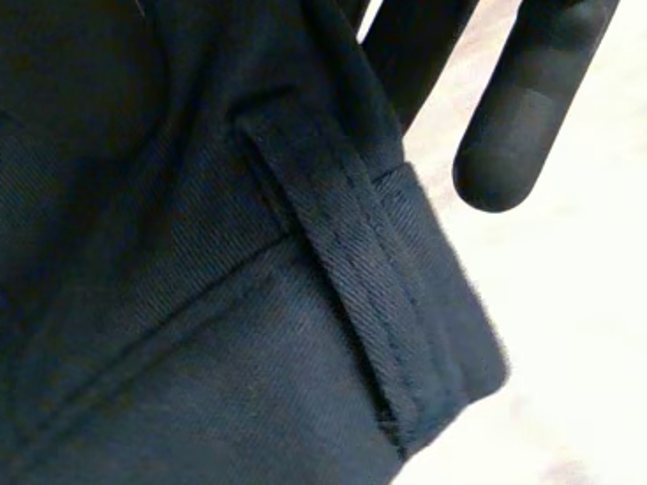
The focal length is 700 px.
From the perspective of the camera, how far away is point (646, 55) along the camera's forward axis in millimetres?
579

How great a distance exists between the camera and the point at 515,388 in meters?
0.638

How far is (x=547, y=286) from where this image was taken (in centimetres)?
62.2

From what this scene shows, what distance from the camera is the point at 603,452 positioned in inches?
24.14

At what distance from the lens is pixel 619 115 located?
591 mm

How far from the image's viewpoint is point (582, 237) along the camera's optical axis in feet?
1.998

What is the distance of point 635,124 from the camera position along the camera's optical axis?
586mm

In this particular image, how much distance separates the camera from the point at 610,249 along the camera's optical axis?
60.1 centimetres

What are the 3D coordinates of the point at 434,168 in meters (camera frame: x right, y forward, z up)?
(0.094, 0.596, 0.064)

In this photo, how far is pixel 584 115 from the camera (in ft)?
1.974
